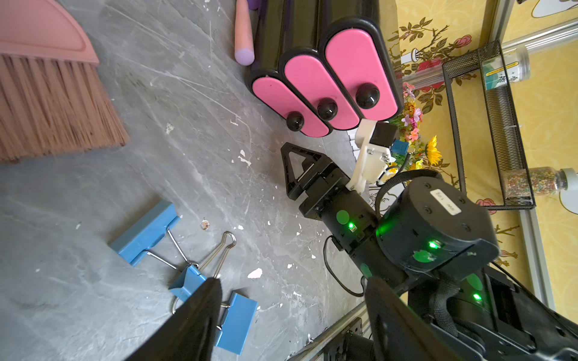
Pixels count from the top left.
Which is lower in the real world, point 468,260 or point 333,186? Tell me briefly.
The one that's lower is point 333,186.
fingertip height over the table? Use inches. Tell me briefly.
The tool tip's height over the table is 6.2 in.
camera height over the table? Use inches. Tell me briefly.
The camera is 8.6 in above the table.
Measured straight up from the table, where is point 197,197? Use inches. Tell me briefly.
Point 197,197 is 0.0 in above the table.
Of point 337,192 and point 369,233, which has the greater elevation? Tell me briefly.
The one that's higher is point 369,233.
